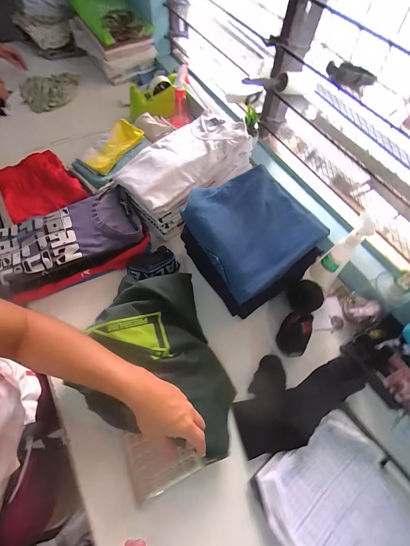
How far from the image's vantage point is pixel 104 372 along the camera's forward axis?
0.31 metres

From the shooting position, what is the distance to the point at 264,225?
0.54 metres

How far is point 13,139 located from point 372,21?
1142 mm

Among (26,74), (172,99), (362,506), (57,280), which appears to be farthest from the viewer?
(26,74)

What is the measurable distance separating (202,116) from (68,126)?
0.47 metres

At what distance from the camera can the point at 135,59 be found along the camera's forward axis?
985 mm

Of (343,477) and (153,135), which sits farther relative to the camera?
(153,135)

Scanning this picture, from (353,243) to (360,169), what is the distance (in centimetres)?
31.4

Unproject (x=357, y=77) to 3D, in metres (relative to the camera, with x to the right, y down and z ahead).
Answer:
(0.294, -0.377, 0.499)

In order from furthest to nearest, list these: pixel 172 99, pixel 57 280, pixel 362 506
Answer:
pixel 172 99 → pixel 57 280 → pixel 362 506

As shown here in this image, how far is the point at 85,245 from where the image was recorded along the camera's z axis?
0.59 m

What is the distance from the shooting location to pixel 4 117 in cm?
88.7

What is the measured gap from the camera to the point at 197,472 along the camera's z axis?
45.5cm

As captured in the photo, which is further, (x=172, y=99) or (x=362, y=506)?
(x=172, y=99)

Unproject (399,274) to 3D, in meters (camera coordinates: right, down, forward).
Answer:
(0.410, 0.003, 0.547)

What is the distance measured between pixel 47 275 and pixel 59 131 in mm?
581

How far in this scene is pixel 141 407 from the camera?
0.32 m

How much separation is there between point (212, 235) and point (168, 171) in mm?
212

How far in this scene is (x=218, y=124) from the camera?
2.252 ft

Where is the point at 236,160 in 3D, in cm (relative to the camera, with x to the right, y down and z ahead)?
(8.3, -29.9, 69.0)

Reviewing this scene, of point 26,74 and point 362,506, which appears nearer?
point 362,506

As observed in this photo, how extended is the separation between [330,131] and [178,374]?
839mm

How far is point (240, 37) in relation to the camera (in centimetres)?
95.6
